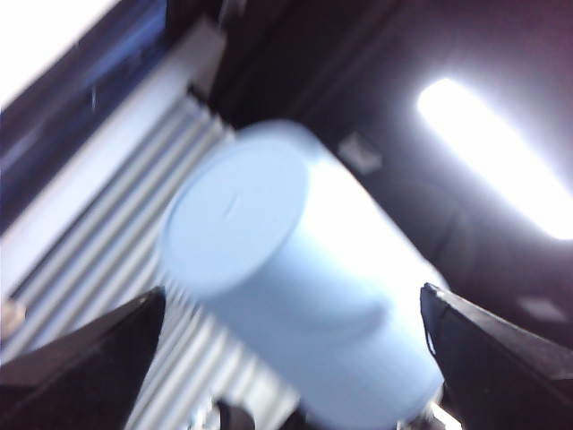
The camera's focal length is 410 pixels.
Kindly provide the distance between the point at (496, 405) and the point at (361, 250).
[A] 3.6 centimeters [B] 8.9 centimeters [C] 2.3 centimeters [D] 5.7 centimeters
D
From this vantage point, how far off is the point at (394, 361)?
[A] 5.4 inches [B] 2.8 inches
A
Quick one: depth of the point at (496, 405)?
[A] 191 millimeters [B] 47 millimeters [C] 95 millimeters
C
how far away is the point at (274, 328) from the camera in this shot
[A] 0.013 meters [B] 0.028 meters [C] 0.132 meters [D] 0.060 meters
C
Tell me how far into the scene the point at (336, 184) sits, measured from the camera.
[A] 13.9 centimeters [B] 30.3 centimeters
A
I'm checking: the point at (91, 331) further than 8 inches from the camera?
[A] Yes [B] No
B
